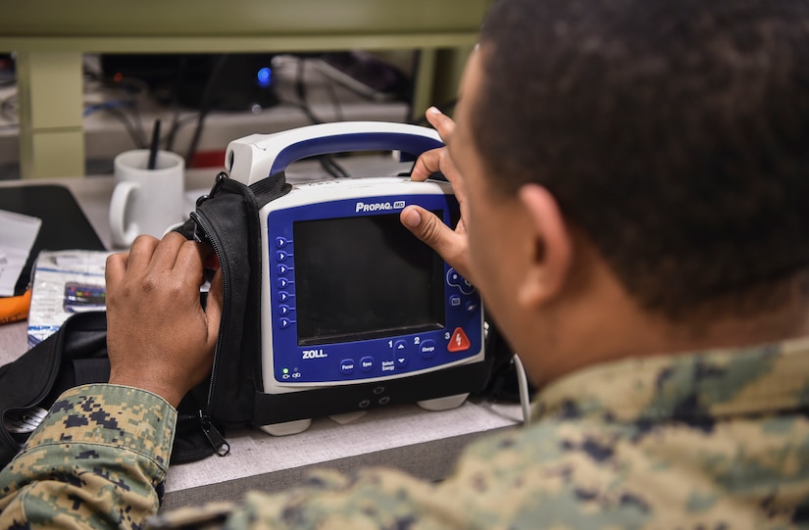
[request] Tell me the actual length of the rubber foot of device at x=286, y=427. Use mm. No need to be exact.
[reply] about 40 millimetres
[request] The blue monitor casing at x=356, y=287 and the white ceramic mug at x=145, y=195: which one is nearer to the camera?
[reply] the blue monitor casing
[request] Do you know how wide the white ceramic mug at x=145, y=195 is in mm? No need to be exact.
[reply] about 72 millimetres
[request] Along the viewing direction, how far away is the rubber foot of device at x=286, y=427 in mm? No need to be exact.
[reply] about 1104 millimetres
